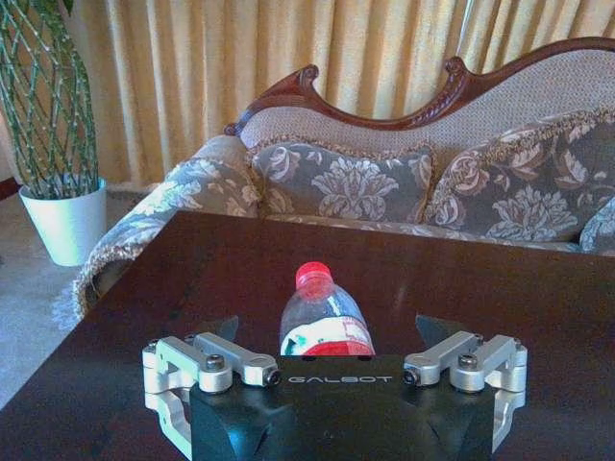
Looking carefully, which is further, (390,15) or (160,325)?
(390,15)

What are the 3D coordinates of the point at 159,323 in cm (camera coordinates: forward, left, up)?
(33.4, 13.2, -7.8)

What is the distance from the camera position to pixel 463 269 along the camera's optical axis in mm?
437

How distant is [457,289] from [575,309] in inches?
4.66

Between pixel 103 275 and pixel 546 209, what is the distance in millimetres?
1410

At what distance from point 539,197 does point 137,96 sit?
2.02 meters

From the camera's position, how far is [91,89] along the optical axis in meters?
2.06

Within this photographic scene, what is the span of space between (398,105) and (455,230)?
3.124 ft

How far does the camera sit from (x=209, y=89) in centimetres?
206.8

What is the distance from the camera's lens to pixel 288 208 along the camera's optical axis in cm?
141.4

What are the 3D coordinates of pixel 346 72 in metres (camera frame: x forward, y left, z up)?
(1.969, -0.195, 0.849)

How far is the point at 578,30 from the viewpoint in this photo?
184.5 cm

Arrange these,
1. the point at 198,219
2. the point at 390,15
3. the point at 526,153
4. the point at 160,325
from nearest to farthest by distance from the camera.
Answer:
1. the point at 160,325
2. the point at 198,219
3. the point at 526,153
4. the point at 390,15

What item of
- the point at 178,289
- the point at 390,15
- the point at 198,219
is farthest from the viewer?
the point at 390,15

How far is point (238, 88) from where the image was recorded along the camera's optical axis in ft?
6.71

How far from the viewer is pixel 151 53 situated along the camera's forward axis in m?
1.96

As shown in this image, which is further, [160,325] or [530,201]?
[530,201]

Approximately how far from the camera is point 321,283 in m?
0.30

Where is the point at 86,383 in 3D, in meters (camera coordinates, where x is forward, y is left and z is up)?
(0.276, 0.164, -0.110)

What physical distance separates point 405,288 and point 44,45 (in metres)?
1.59

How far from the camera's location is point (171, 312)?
34.5 centimetres

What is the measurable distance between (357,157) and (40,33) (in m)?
1.22

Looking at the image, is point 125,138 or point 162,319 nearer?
point 162,319
